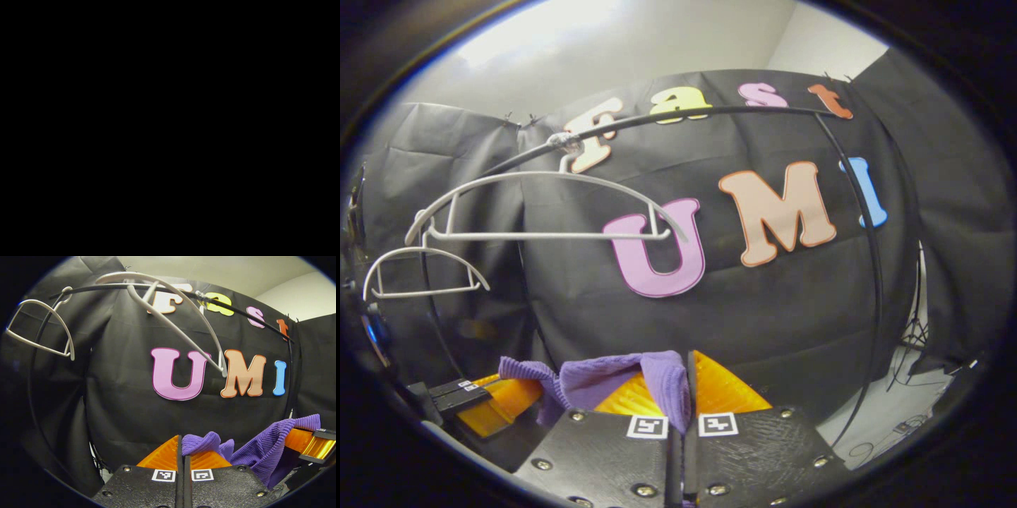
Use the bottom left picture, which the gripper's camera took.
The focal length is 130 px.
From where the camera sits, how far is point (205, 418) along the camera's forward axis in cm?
62.1

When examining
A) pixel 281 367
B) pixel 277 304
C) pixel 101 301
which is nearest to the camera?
pixel 101 301

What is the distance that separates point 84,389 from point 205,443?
2.125 feet

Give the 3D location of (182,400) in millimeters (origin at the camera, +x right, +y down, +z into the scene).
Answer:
(68, 103, 614)

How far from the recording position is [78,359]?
474 millimetres

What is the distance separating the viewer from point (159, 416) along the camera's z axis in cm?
59.8

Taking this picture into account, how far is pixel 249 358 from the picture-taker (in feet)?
2.023

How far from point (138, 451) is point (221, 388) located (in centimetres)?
58.2

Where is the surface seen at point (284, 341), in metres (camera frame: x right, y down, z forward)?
(0.919, -0.370, 0.633)

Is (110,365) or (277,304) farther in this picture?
(277,304)

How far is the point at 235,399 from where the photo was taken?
62.2 cm

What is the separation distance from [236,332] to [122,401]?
0.761 metres

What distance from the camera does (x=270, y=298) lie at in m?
1.055

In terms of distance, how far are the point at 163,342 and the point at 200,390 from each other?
0.337 m

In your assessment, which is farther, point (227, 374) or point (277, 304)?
point (277, 304)

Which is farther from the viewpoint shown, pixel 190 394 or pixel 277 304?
pixel 277 304

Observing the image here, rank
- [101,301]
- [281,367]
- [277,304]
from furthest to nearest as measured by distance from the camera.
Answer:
[277,304], [281,367], [101,301]

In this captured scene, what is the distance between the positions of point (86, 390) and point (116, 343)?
31.3 centimetres

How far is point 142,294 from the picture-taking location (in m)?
0.622

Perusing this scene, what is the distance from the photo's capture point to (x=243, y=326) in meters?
0.627

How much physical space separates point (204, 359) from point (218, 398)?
0.245 m

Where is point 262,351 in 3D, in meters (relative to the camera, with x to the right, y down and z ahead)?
(0.596, -0.221, 0.619)

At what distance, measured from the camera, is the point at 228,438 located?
586 millimetres
